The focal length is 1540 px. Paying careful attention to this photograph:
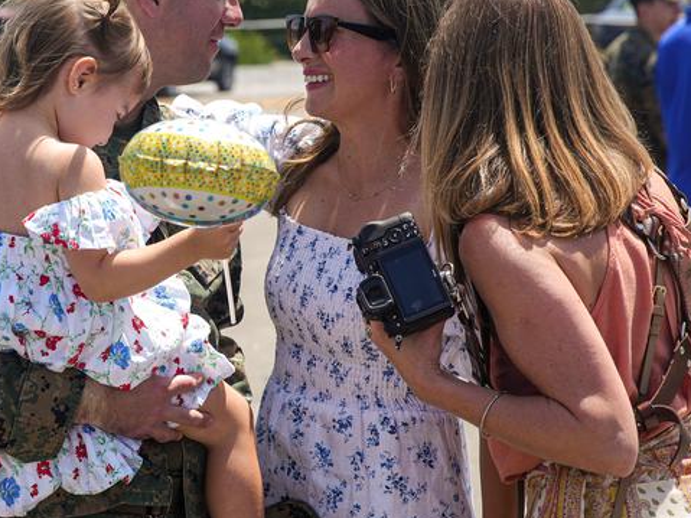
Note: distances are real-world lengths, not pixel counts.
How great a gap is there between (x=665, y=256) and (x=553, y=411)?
0.35 metres

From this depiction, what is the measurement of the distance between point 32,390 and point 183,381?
10.0 inches

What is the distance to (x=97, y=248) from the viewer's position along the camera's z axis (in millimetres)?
2336

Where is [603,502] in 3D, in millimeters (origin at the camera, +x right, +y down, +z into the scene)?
(416, 393, 2492)

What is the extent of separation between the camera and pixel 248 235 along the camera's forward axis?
1260cm

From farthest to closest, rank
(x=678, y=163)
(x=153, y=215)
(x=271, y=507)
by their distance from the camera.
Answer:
(x=678, y=163) > (x=271, y=507) > (x=153, y=215)

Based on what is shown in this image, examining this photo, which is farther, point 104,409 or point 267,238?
point 267,238

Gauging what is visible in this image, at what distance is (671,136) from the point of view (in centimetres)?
737

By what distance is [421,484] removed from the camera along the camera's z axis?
2841mm

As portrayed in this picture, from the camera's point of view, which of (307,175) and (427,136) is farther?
(307,175)

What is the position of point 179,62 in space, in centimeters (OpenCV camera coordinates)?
(-33, -39, 306)

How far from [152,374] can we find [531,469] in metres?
0.65

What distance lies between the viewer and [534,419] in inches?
94.4

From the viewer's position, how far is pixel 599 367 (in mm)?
2367

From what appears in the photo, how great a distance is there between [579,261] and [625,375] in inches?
8.2

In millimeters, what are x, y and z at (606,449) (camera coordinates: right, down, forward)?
(400, 292, 2371)

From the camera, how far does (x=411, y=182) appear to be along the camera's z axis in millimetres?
2943

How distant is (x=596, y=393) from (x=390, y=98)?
0.86 m

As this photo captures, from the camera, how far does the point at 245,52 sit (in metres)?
40.0

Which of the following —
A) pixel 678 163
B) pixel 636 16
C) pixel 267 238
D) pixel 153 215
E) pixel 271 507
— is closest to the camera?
pixel 153 215

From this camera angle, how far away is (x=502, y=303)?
7.86ft

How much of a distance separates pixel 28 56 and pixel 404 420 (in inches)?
37.7

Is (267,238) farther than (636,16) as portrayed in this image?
Yes
